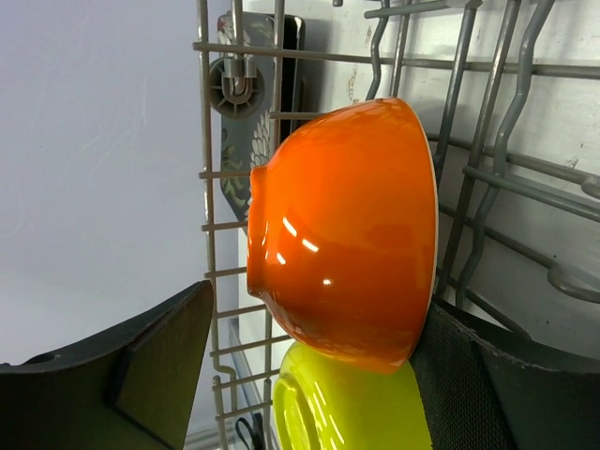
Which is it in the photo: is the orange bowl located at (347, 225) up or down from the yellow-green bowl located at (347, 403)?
up
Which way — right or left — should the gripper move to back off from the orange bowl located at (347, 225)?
left
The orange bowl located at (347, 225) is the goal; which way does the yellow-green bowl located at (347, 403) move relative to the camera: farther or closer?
closer
